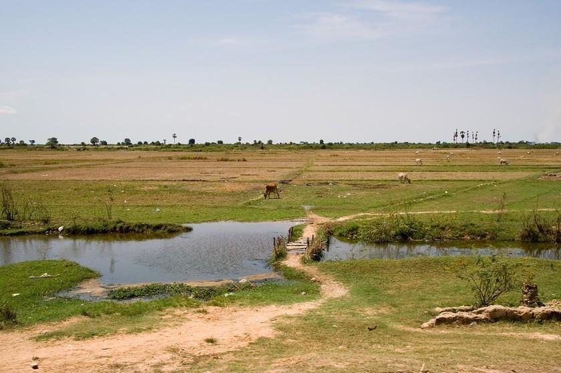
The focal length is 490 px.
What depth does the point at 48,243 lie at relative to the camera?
20.5m

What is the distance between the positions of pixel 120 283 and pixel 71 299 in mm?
2045

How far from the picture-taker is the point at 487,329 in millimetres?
9500

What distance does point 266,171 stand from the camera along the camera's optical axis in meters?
51.1

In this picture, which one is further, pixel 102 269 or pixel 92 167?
pixel 92 167

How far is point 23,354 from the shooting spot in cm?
863

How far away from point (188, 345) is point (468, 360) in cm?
478

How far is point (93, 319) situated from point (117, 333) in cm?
152

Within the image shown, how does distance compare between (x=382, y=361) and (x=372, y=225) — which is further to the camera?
(x=372, y=225)

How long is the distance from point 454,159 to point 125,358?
66664mm

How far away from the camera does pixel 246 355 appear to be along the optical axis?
8.32 meters

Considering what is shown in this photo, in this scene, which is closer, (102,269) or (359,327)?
(359,327)

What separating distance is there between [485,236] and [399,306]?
33.7ft

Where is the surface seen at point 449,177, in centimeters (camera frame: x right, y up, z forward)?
(1417, 73, 4144)

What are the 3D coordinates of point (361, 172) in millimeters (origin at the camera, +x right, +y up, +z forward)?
(7939, 1372, 48250)

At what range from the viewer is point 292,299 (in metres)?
12.3

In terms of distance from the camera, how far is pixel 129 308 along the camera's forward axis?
38.0 ft

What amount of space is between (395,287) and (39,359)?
339 inches

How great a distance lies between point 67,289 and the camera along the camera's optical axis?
46.2 ft

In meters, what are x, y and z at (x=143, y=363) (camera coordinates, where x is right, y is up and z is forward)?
(-2.23, -2.89, 8.02)

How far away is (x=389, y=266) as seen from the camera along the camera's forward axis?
14.9 meters

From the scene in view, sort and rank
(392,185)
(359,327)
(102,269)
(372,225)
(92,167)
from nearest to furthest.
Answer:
1. (359,327)
2. (102,269)
3. (372,225)
4. (392,185)
5. (92,167)

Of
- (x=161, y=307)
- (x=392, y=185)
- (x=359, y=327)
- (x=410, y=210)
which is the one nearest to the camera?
(x=359, y=327)
